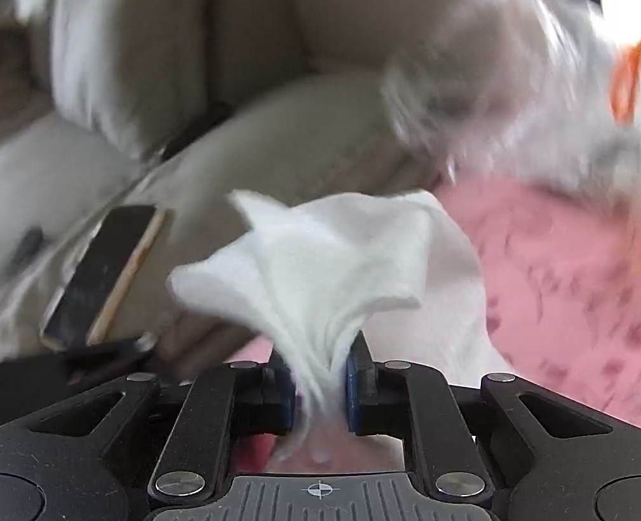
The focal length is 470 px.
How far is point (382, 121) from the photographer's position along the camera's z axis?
42.0 cm

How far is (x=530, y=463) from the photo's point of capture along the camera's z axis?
0.203ft

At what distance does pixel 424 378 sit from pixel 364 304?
0.098ft

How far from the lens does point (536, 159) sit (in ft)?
0.938

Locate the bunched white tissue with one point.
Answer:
(328, 270)

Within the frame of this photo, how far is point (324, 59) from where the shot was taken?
59.0cm

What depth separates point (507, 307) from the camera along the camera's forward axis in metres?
0.296

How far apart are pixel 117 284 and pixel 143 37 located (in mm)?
341

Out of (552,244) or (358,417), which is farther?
(552,244)

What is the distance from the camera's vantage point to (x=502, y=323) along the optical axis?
0.949 feet

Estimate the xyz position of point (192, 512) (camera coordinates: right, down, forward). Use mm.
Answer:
(-16, 32, 53)

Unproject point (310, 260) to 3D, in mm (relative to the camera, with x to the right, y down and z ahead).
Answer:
(-2, 0, 118)

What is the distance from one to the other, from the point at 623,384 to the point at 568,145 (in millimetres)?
155

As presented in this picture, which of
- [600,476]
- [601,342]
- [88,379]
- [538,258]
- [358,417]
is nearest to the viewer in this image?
[600,476]

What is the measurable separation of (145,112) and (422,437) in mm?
601

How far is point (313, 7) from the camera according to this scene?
539 millimetres

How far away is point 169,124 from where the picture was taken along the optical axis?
1.913 ft

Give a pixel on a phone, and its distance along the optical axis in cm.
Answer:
(96, 277), 41.4 cm

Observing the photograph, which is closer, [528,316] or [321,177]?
[528,316]

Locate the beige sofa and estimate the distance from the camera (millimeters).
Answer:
[138, 48], 539 millimeters
